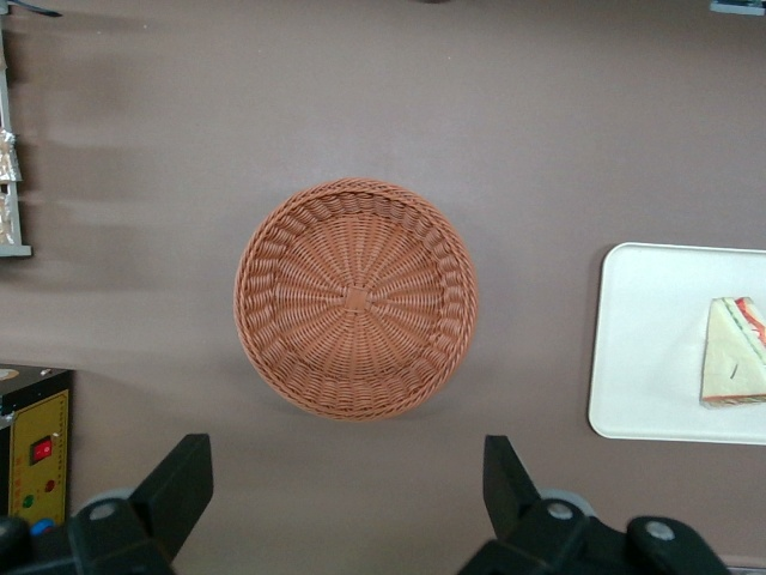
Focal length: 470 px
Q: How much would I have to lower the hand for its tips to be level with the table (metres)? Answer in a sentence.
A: The fingertips are 0.454 m off the table.
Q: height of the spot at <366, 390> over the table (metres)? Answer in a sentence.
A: The spot at <366, 390> is 0.027 m above the table.
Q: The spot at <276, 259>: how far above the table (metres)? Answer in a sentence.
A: The spot at <276, 259> is 0.022 m above the table.
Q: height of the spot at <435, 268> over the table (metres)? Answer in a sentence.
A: The spot at <435, 268> is 0.018 m above the table.
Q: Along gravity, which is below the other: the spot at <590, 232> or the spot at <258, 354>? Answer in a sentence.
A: The one that's lower is the spot at <590, 232>.
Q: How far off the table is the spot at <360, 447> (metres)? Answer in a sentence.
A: Measured up from the table, the spot at <360, 447> is at 0.000 m.
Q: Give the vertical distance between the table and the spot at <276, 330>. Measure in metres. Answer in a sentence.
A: The spot at <276, 330> is 0.018 m above the table.
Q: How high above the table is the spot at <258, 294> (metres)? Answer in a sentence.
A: The spot at <258, 294> is 0.033 m above the table.
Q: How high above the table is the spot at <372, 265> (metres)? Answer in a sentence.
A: Measured up from the table, the spot at <372, 265> is at 0.015 m.
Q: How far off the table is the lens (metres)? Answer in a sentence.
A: The camera is 0.613 m above the table.
